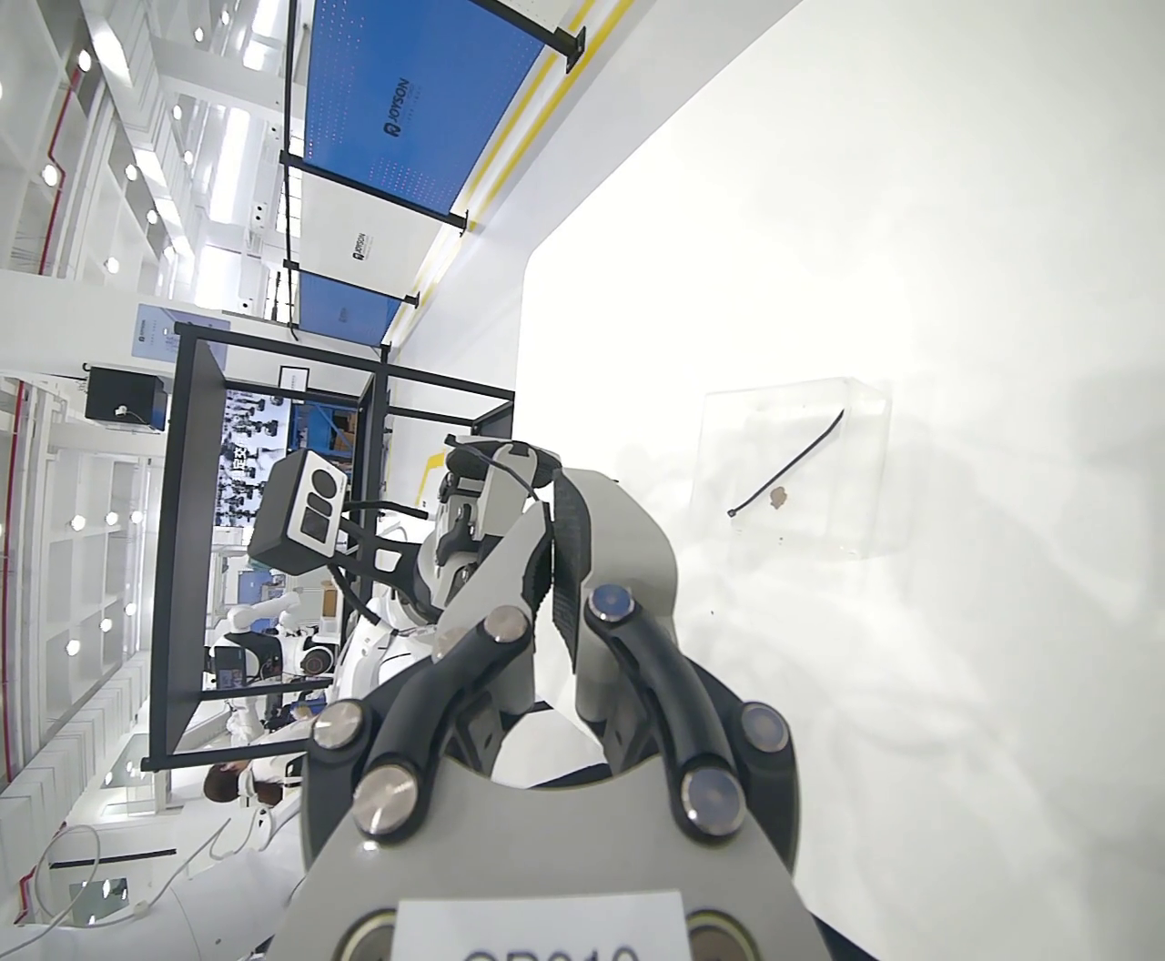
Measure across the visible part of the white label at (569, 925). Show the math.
Actual span ≈ 3.2 cm
Edges: (397, 925), (685, 925)
Span in the image = 685 - 397 = 288 px
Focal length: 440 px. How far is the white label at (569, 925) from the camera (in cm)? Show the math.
Distance = focal length × actual span / span in the image = 440 × 3.2 / 288 = 4.9 cm
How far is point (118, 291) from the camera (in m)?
3.309
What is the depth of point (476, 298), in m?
2.739
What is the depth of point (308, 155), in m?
2.486
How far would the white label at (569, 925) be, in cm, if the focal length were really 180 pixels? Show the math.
Distance = focal length × actual span / span in the image = 180 × 3.2 / 288 = 2.0 cm
